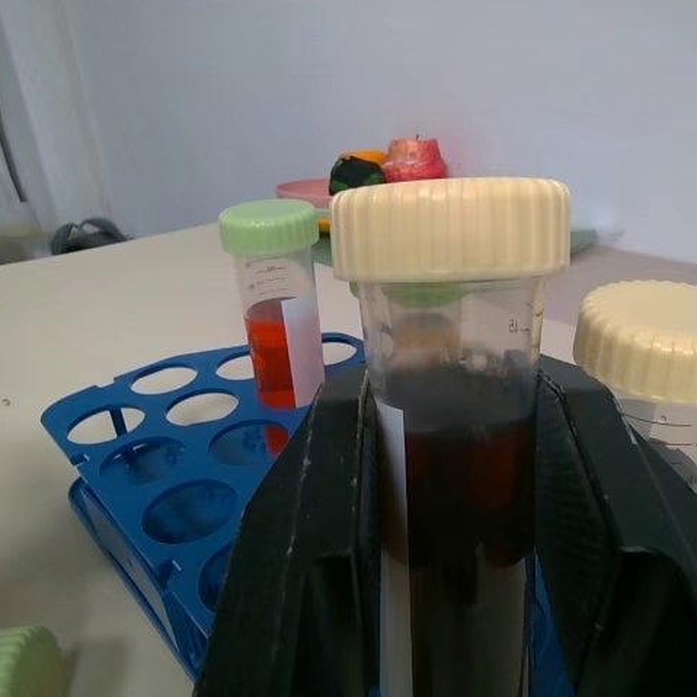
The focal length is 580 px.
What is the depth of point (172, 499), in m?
0.18
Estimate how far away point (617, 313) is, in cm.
12.0
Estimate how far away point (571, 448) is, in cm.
6.7
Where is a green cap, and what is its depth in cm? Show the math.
Location: (268, 227)
Edges: (222, 234), (317, 220)
Size in pixels = √((317 − 222)² + (234 − 220)²) = 96 px
Real size ≈ 3.3 cm
Depth = focal length × real size ÷ size in pixels = 580 × 3.3 ÷ 96 = 19.9 cm
